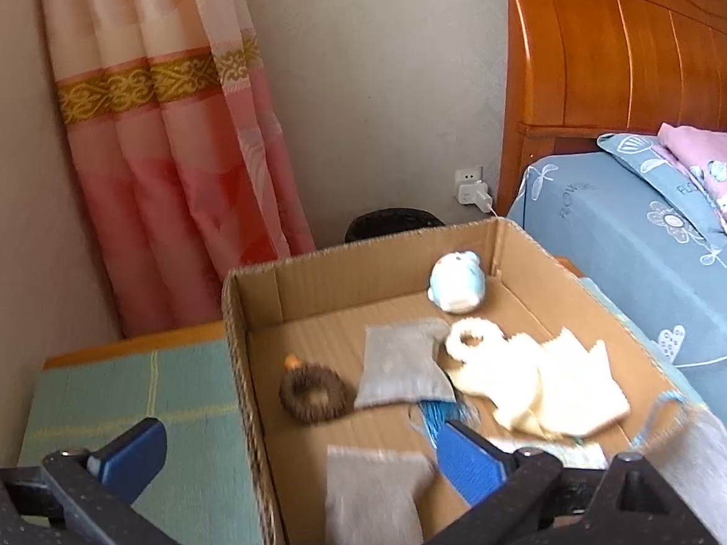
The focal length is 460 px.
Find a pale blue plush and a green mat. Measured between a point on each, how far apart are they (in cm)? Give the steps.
Pale blue plush: at (459, 281), depth: about 35.7 cm
Green mat: at (135, 395), depth: about 36.3 cm
Difference across the image: about 28.2 cm
Depth difference = 36.3 - 35.7 = 0.6 cm
Distance = sqrt(difference across the image^2 + depth difference^2) = sqrt(28.2^2 + 0.6^2) = 28.2 cm
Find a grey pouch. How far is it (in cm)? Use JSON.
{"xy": [400, 364], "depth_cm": 31.6}
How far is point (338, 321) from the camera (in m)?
0.392
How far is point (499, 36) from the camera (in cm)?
95.6
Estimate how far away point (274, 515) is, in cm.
19.7
